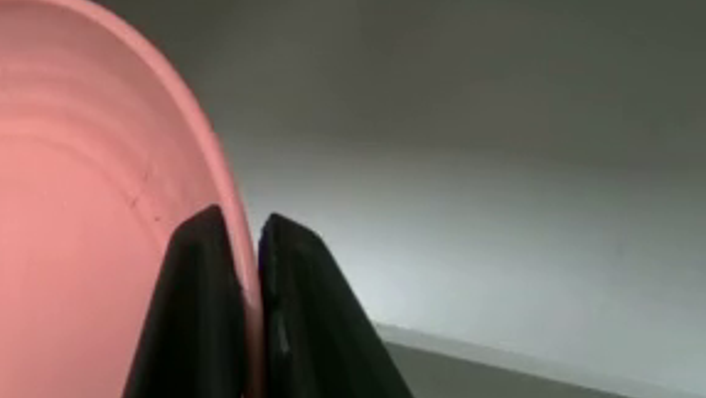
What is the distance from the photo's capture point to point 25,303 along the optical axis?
0.142 meters

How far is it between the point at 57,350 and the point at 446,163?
0.763 feet

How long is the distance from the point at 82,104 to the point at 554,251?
21.7 cm

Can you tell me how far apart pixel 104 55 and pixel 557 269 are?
0.218 m

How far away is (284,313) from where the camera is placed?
99mm

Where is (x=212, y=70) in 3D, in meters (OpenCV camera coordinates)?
(-0.071, -0.064, 0.401)

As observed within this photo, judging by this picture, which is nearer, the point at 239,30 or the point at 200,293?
the point at 200,293

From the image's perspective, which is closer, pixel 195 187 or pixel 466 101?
pixel 195 187

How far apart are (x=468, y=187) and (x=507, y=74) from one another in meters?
0.059

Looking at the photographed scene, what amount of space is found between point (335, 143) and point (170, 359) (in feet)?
0.909

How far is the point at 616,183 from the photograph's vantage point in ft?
1.081

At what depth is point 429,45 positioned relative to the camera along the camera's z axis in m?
0.385

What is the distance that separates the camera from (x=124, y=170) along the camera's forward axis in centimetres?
13.6

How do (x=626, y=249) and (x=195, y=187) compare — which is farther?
(x=626, y=249)

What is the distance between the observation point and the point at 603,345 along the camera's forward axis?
11.57 inches

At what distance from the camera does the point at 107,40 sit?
0.432 ft

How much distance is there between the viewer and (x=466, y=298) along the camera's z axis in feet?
1.023

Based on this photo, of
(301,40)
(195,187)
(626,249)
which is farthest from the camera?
(301,40)

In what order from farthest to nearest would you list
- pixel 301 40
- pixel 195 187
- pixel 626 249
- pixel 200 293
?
pixel 301 40, pixel 626 249, pixel 195 187, pixel 200 293

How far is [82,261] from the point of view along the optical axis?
0.453 ft

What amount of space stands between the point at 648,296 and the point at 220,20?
242 mm

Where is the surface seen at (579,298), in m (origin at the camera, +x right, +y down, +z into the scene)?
(0.078, 0.036, 0.305)

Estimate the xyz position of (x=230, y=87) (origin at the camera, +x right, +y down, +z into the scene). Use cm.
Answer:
(-6.1, -5.4, 39.3)
